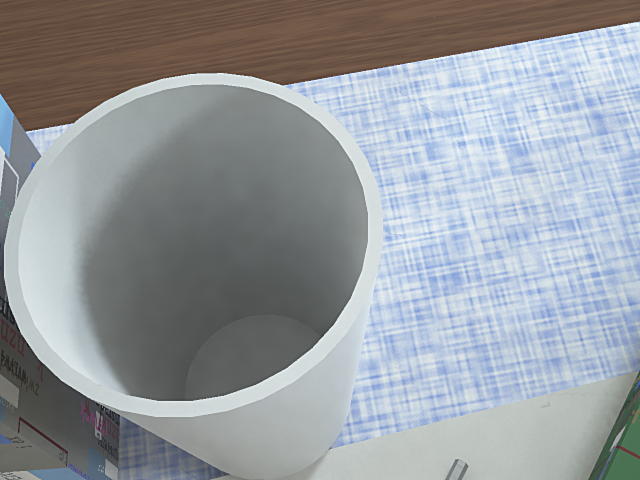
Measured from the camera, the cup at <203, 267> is 263 millimetres away.
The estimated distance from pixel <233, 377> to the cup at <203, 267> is 42 millimetres.
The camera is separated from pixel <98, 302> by 225 millimetres.
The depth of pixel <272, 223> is 247 millimetres.
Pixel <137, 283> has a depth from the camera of 244 millimetres.
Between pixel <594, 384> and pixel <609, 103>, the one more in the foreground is pixel <594, 384>.
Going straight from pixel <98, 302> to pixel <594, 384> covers 150 millimetres.
